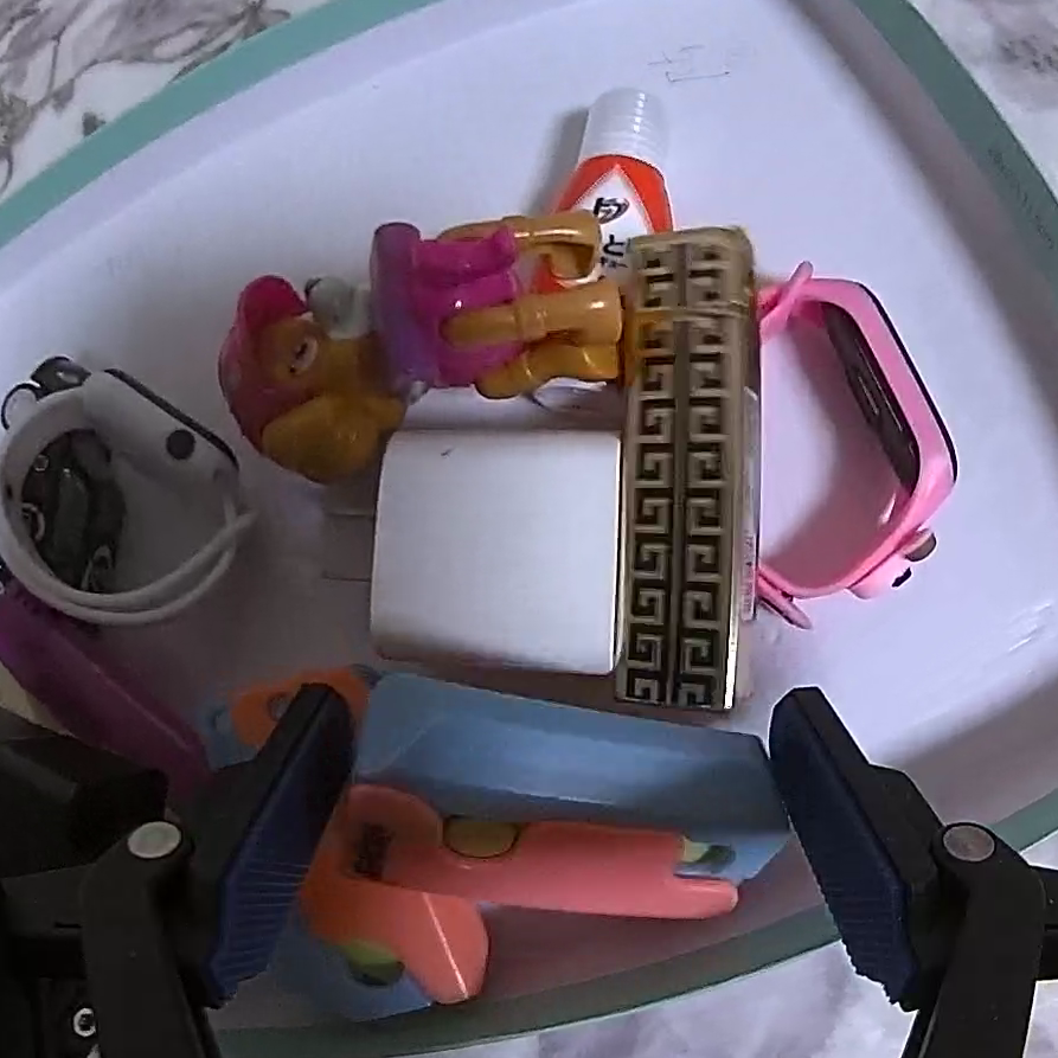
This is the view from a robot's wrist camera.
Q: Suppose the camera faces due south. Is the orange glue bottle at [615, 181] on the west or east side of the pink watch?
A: east
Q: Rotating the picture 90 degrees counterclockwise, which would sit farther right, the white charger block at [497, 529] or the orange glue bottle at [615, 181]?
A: the white charger block
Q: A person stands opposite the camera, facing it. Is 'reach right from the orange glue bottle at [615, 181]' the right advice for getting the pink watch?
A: no
